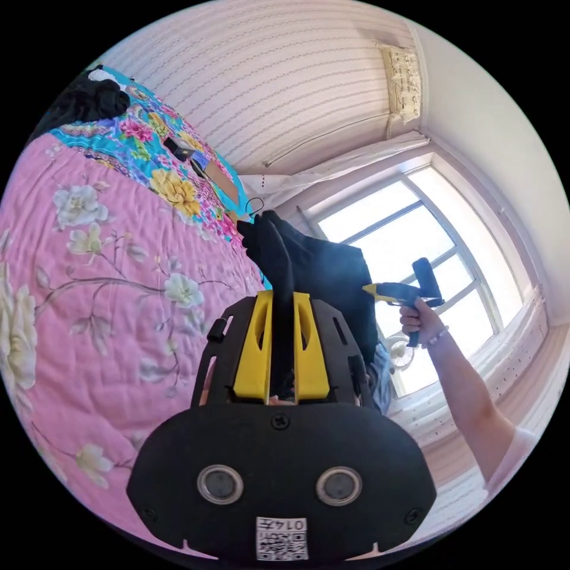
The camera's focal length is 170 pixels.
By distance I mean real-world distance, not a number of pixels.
As the crow flies, pixel 243,148 to pixel 320,168 is 84.5 cm.
In this image, the depth of pixel 243,284 is roughly 60.8 cm.
The distance from pixel 390,164 to pixel 325,393 is 248.3 cm.
